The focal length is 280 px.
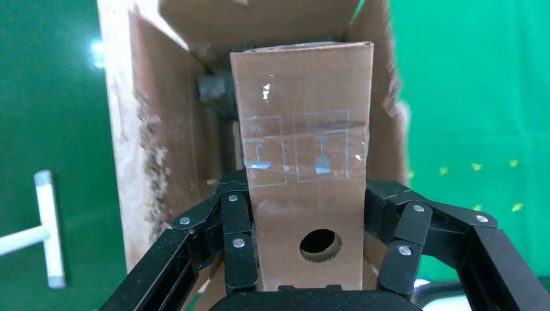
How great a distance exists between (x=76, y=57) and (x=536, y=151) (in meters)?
0.710

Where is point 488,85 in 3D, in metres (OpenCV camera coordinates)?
(0.314, -0.108, 0.413)

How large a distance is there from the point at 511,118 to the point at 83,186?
66.9 cm

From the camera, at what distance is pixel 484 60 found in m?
0.408

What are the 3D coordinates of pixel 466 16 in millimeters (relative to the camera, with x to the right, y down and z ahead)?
(273, -205, 401)

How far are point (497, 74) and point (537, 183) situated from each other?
7.13 inches

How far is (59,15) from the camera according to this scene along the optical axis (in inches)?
16.30

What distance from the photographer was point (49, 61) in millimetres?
425

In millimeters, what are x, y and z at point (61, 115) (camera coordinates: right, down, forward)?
(-333, -69, 436)

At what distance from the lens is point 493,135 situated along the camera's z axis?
0.423 metres

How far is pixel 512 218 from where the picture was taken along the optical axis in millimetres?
442

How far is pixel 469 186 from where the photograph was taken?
439 mm

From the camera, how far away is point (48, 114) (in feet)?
1.435

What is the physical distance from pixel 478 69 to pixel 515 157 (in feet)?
0.481

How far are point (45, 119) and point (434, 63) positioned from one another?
0.600 m

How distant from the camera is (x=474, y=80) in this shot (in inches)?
16.24

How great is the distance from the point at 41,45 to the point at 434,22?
58.5 cm

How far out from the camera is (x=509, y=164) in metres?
0.429
